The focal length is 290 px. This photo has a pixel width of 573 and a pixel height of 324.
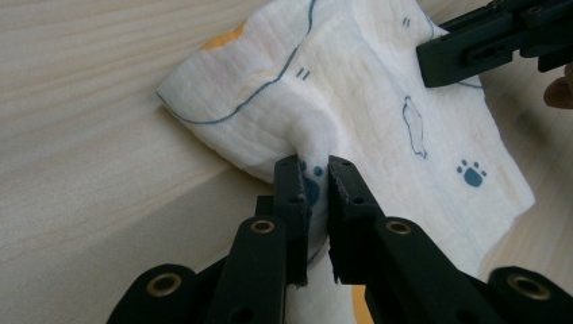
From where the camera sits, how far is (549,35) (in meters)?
0.13

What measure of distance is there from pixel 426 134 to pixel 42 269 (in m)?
0.15

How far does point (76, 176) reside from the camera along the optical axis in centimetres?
9.9

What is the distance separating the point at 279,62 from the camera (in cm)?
9.9

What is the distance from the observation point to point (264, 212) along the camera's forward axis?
0.08 metres

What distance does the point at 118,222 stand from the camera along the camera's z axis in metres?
0.10

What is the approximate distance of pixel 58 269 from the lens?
0.09 metres

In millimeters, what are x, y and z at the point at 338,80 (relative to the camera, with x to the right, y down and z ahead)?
(19, -29, 104)

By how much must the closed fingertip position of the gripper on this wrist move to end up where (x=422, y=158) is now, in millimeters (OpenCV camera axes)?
(47, -8, 9)

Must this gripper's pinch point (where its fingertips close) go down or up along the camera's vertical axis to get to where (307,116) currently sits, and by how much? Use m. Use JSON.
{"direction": "up", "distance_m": 0.021}

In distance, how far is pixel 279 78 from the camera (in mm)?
96

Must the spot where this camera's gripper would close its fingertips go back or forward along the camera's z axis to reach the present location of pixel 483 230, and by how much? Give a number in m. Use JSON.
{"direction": "forward", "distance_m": 0.029}

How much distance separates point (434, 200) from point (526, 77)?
7.95 inches

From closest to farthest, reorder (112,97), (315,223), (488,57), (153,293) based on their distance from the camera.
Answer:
(153,293) → (315,223) → (112,97) → (488,57)

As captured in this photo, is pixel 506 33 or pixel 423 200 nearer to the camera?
pixel 423 200

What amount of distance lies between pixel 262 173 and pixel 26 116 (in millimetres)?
84

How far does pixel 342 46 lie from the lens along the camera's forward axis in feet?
0.35

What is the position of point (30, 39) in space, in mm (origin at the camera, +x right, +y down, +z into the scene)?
(-96, -46, 109)

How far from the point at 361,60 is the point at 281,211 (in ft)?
0.22

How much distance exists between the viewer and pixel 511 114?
0.21 m

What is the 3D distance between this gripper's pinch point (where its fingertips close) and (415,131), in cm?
4.8

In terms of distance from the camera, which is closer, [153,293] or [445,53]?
[153,293]

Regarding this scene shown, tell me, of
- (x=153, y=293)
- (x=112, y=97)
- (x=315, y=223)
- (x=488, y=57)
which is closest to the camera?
(x=153, y=293)

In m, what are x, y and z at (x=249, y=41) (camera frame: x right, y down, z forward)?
(-0.012, -0.039, 0.094)

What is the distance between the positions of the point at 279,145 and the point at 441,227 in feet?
0.25

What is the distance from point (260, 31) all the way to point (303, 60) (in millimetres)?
17

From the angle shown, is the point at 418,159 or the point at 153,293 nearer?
the point at 153,293
